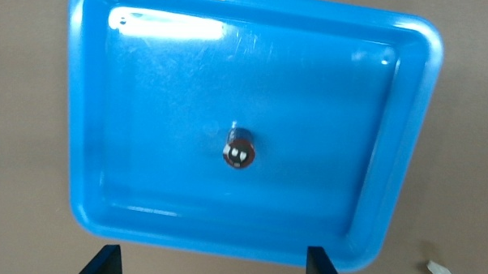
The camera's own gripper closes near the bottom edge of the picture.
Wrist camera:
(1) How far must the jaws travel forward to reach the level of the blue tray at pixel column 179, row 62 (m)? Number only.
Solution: 0.158
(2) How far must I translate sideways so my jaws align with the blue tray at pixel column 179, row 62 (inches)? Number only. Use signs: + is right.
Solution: -1.7
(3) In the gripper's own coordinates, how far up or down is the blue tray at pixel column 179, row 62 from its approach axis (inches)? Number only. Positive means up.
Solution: 5.1
